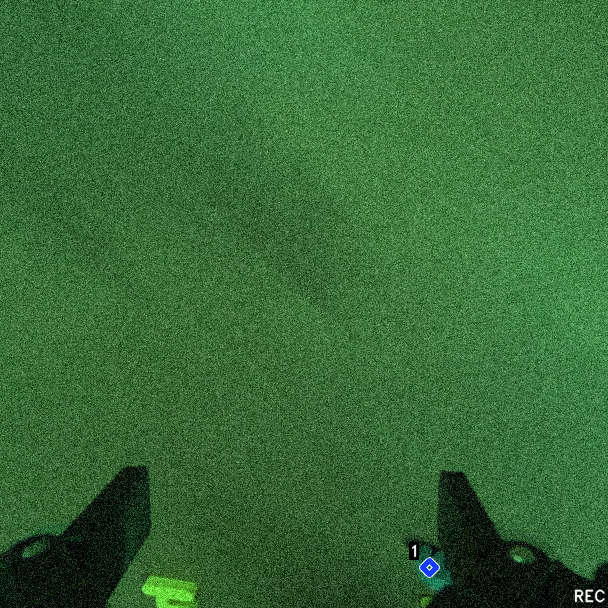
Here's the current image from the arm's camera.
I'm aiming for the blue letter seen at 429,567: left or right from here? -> Easy: right.
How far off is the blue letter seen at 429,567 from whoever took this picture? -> Close to 277 millimetres.
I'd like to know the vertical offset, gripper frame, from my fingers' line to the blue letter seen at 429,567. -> A correction of 93 millimetres down.
